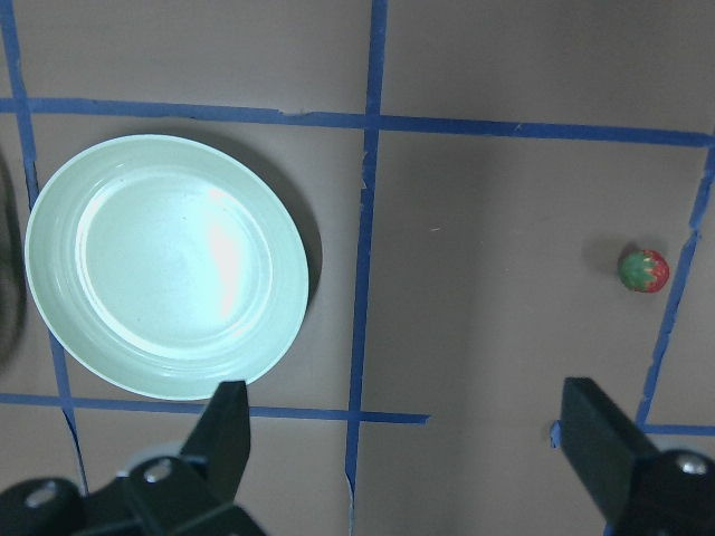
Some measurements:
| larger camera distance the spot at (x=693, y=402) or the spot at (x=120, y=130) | the spot at (x=693, y=402) |
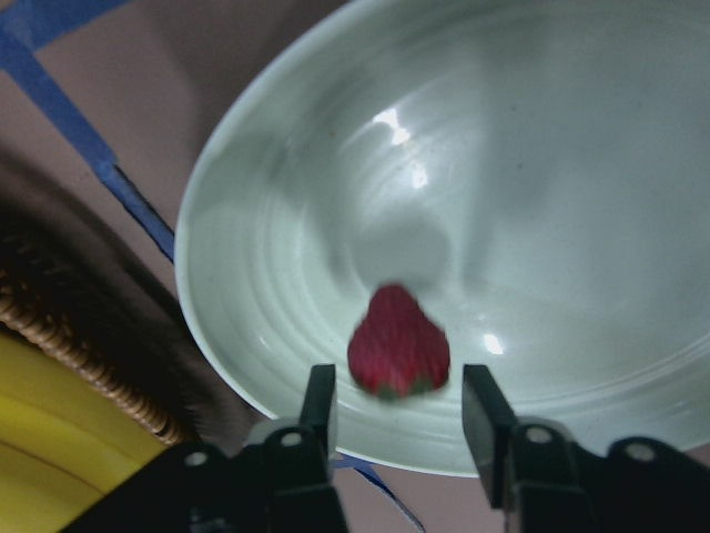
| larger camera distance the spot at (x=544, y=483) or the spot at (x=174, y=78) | the spot at (x=174, y=78) |
